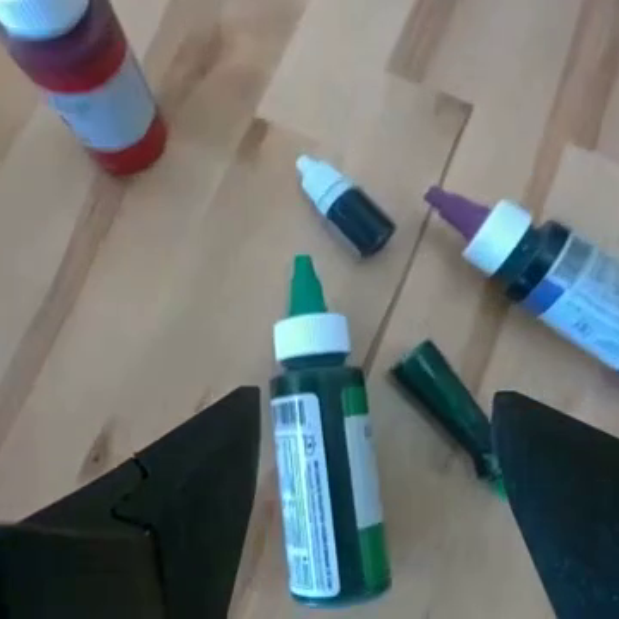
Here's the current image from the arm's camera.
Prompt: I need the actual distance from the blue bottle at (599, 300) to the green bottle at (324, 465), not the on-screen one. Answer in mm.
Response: ~113 millimetres

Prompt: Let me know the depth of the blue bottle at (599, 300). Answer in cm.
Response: ~19.7 centimetres

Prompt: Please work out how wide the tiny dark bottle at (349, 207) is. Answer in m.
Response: ~0.018 metres

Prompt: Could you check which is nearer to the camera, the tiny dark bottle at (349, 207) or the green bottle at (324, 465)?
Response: the green bottle

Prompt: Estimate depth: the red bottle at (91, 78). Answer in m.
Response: ~0.172 metres

